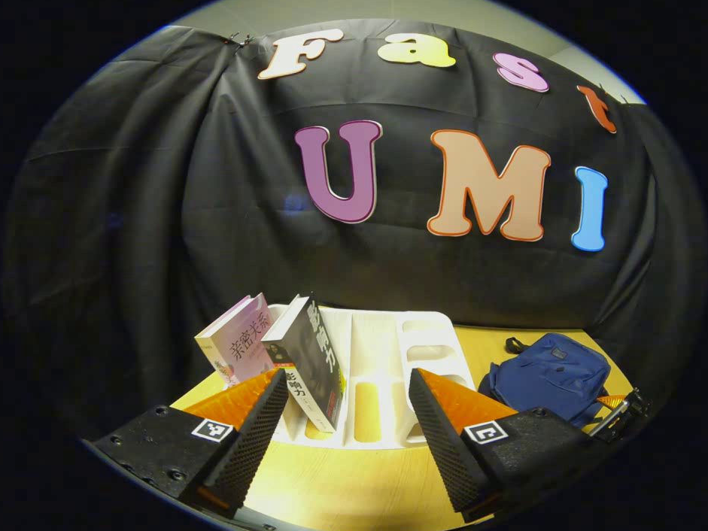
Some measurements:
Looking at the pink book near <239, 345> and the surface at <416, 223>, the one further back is the surface at <416, 223>.
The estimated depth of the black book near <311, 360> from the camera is 0.311 m.
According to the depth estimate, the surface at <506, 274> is 0.588 m from the camera.
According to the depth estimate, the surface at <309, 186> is 0.599 m from the camera.
